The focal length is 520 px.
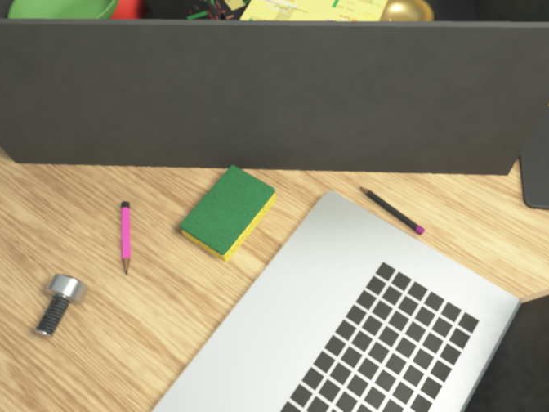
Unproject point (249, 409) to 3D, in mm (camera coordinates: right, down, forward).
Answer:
(-23, 189, 483)

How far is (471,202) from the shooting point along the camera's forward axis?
0.585 metres

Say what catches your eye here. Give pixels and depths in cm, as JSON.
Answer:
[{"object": "pencil", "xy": [394, 212], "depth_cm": 57.7}, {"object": "sponge", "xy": [229, 212], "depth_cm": 57.4}, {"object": "bolt", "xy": [61, 301], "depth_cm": 53.9}]

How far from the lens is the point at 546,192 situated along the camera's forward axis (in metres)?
0.575

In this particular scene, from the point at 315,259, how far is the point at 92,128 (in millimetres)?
285

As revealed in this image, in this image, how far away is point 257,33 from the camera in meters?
0.444

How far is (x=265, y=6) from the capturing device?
2.072 feet

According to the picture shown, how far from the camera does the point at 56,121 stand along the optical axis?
57.7 centimetres

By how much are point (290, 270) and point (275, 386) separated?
0.389ft

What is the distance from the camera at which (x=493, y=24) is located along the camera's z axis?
41.7 centimetres

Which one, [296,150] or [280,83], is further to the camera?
[296,150]

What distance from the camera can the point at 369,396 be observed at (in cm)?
48.0

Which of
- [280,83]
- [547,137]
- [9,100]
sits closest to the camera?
[280,83]

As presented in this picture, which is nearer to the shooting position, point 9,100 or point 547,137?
point 9,100

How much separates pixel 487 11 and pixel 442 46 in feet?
0.992

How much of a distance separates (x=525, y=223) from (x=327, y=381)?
0.930ft

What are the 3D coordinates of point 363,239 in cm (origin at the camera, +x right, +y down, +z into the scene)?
(9.6, 3.6, 56.0)

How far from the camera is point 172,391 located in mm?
498
